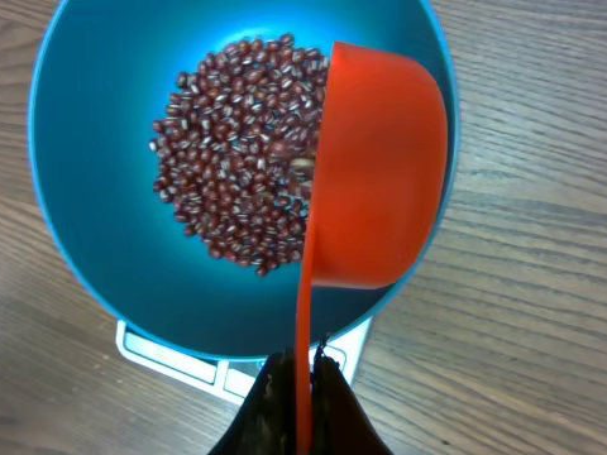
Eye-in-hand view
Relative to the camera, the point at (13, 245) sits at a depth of 30.3 cm.
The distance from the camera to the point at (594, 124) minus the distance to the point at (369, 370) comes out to -4.0 cm.
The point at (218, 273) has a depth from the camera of 21.0 cm.
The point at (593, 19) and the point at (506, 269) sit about 13.6 cm from each other.
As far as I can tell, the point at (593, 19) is 20.4 cm from the camera.
